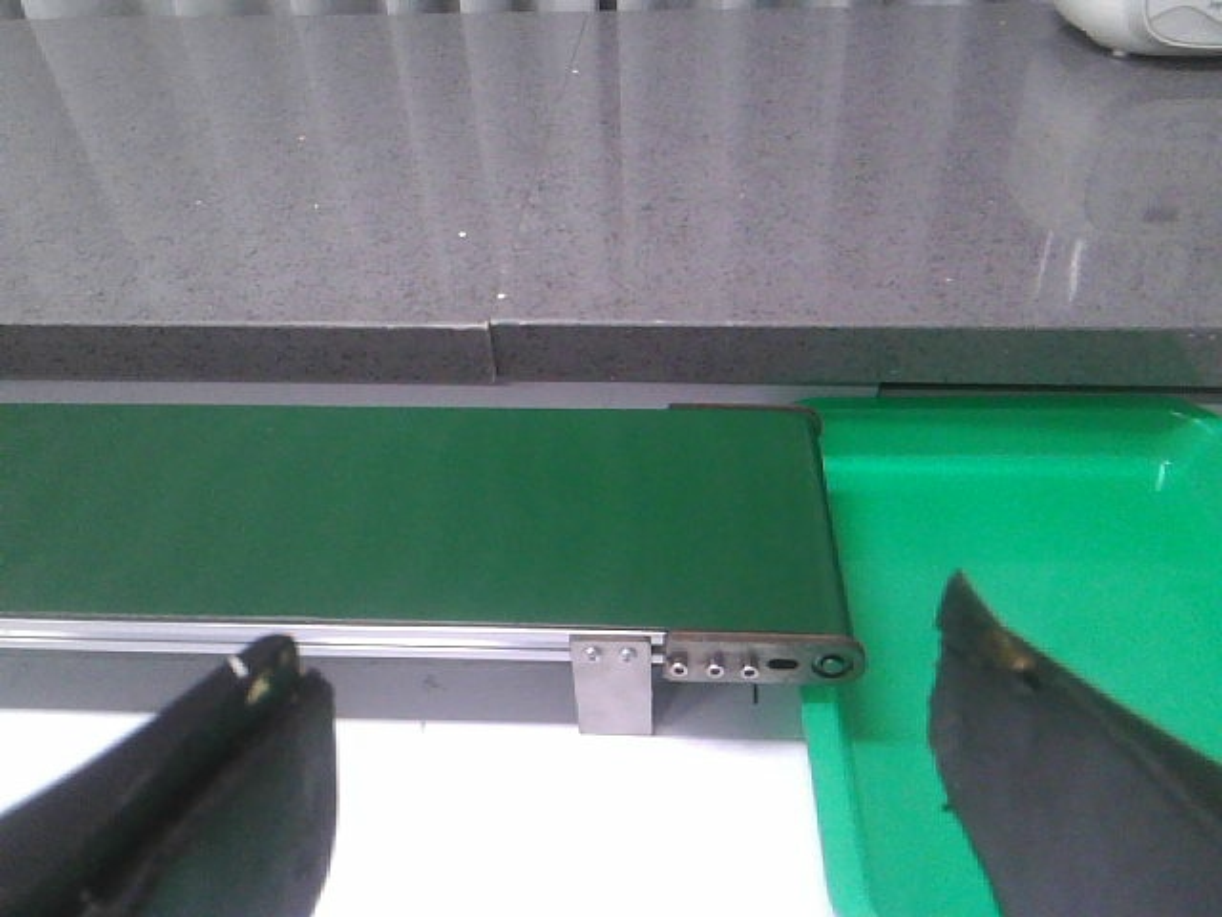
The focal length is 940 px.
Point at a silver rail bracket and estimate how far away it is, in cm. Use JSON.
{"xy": [613, 663], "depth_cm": 39.5}
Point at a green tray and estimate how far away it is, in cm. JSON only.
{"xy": [1075, 507], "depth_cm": 53.1}
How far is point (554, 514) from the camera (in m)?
0.441
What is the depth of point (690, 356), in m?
0.534
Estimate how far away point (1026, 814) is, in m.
0.093
